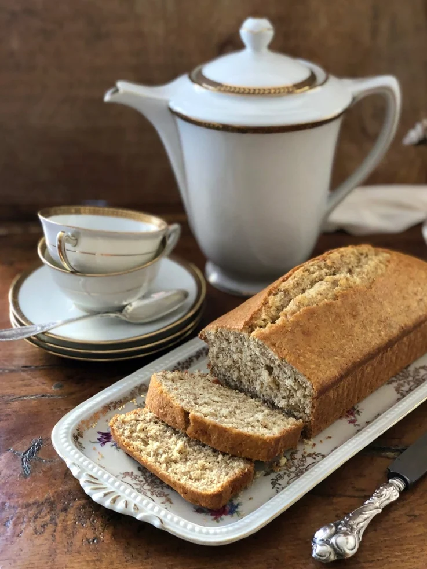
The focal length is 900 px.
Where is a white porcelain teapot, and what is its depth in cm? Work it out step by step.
Position in the image: (257, 152)
Edge pixels: (248, 293), (266, 20)
Size in pixels = √((266 - 248)² + (293 - 20)²) = 274 px
True size ≈ 21.7 cm
Depth = focal length · true size / size in pixels = 900 · 21.7 / 274 = 71.3 cm
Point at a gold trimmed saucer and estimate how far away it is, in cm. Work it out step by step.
Position in the image: (104, 326)
Edge pixels: (14, 314), (201, 307)
Size in pixels = √((201 - 14)² + (314 - 307)²) = 187 px
True size ≈ 14.6 cm
Depth = focal length · true size / size in pixels = 900 · 14.6 / 187 = 70.3 cm
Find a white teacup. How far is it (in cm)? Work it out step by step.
Position in the image: (108, 283)
Edge pixels: (59, 286), (157, 271)
Size in pixels = √((157 - 59)² + (286 - 271)²) = 99 px
True size ≈ 7.6 cm
Depth = focal length · true size / size in pixels = 900 · 7.6 / 99 = 69.1 cm
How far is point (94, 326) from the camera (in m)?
0.688
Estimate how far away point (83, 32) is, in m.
0.816
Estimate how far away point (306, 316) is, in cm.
62.4
